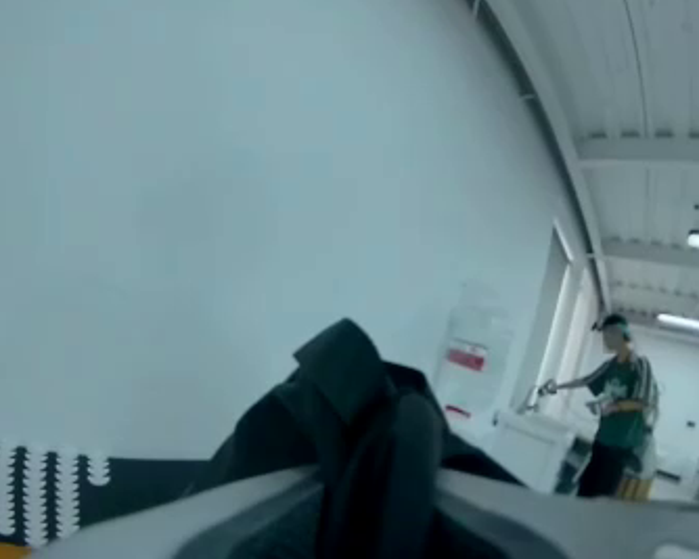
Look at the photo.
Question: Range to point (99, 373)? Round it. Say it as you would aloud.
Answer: Twenty-one inches.

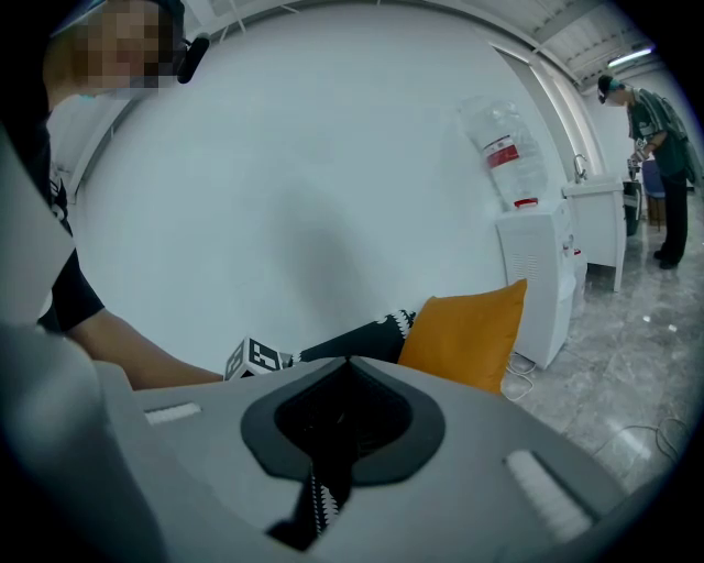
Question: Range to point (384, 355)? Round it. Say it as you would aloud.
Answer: Twenty-four inches.

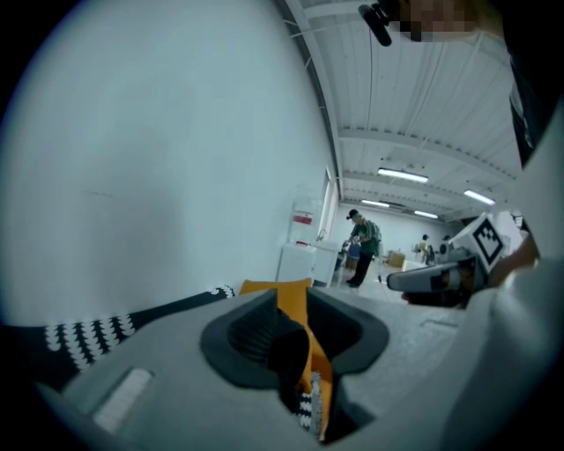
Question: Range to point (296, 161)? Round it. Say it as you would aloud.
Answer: Forty-eight inches.

